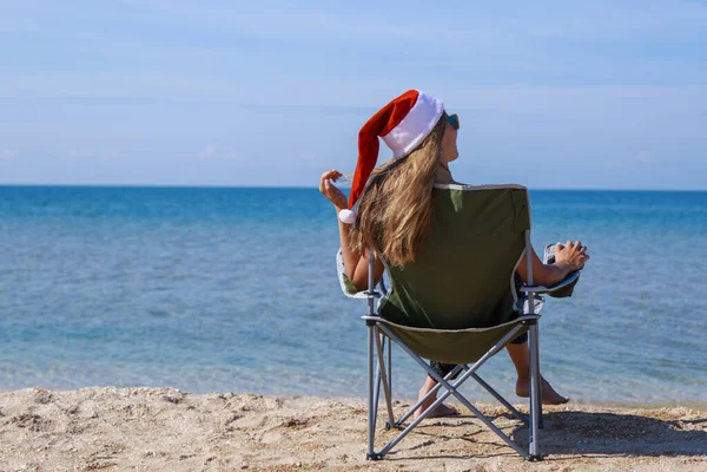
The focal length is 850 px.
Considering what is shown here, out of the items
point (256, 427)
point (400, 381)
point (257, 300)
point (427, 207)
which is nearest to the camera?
point (427, 207)

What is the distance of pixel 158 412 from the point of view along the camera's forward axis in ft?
13.9

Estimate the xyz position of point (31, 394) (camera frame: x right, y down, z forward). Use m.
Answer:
(-1.67, 0.82, 4.41)

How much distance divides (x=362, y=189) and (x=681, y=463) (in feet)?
5.02

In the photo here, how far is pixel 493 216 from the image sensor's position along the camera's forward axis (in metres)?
3.00

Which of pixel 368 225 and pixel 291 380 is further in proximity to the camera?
pixel 291 380

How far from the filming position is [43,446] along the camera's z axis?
366cm

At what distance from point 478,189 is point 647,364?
3.89 metres

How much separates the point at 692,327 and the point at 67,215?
32943mm

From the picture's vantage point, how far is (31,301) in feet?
31.3

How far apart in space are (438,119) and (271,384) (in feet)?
10.3

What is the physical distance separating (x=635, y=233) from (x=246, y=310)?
1909 centimetres

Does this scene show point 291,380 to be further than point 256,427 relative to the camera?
Yes

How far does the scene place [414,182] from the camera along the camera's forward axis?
3.00 metres

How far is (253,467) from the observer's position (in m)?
3.26

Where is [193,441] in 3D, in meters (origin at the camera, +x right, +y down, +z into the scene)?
(-0.70, 0.90, 3.73)

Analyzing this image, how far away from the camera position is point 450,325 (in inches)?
126

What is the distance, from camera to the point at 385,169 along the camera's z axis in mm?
3139

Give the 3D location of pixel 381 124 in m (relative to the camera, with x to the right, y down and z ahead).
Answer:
(0.10, -0.41, 3.16)

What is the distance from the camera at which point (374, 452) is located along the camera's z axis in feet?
10.7

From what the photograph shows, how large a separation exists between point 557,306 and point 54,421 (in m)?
6.00

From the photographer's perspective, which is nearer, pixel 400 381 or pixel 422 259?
pixel 422 259

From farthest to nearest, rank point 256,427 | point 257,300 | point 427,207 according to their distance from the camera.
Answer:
point 257,300 > point 256,427 > point 427,207
